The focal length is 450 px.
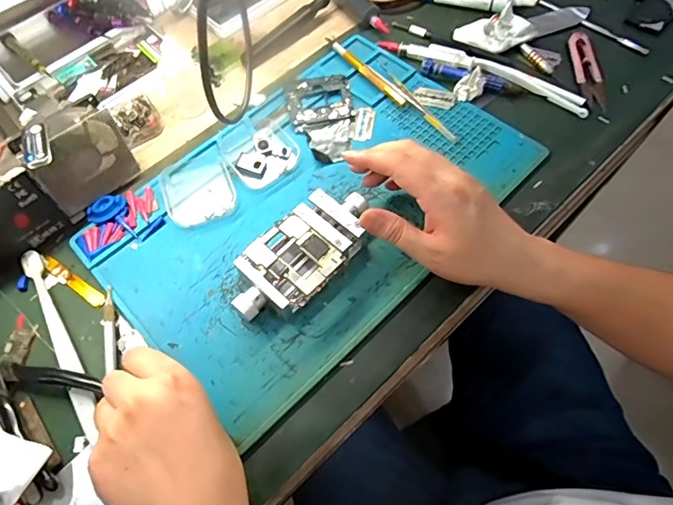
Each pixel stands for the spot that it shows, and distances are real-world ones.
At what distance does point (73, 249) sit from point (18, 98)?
8.60 inches

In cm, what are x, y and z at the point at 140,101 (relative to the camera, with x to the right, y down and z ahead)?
(-20.7, -15.9, 46.2)

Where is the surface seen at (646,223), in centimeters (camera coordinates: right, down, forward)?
(94.6, -8.8, 147.9)

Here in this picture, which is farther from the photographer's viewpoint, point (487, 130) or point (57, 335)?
point (487, 130)

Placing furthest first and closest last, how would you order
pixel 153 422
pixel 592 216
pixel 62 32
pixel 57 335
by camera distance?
pixel 592 216 > pixel 62 32 > pixel 57 335 > pixel 153 422

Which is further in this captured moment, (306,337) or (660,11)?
(660,11)

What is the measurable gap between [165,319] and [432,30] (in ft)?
1.365

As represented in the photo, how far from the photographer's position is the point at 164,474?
0.228m

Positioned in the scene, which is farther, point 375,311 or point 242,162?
point 242,162

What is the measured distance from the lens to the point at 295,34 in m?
0.514

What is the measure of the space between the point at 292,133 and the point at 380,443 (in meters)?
0.356

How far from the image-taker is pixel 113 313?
36.1 cm

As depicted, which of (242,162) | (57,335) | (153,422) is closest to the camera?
(153,422)

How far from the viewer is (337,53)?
494 mm

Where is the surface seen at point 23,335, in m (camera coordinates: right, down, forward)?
(-0.257, 0.068, 0.353)

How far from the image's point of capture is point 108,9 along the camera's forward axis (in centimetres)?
53.7

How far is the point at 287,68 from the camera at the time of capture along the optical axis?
0.500 meters

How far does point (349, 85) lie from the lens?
47.7 centimetres

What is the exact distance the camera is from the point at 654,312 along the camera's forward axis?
35.0 cm

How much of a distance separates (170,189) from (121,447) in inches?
9.71

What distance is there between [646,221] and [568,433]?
3.953ft

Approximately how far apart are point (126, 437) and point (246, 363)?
116 millimetres

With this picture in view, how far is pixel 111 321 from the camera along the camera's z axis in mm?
356
